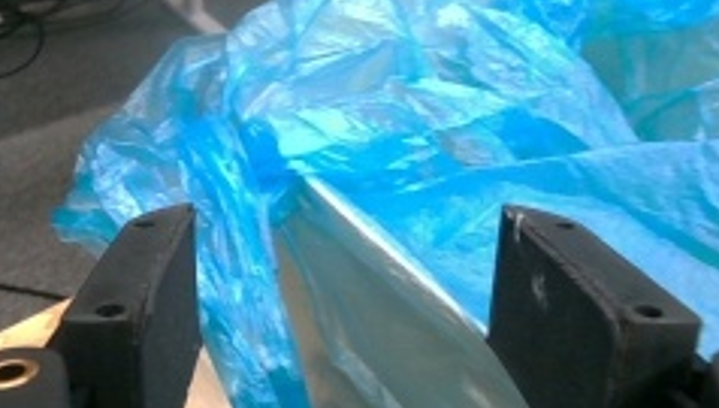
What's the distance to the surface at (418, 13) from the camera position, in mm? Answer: Looks like 178 mm.
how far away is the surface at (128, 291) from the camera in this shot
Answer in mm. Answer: 73 mm or so.
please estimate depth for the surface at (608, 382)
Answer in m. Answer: It's roughly 0.074 m from the lens.
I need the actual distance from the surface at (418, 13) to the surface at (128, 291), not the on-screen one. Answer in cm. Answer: About 12.8 cm.
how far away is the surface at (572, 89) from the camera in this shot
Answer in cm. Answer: About 17.8 cm.
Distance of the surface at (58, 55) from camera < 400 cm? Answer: yep
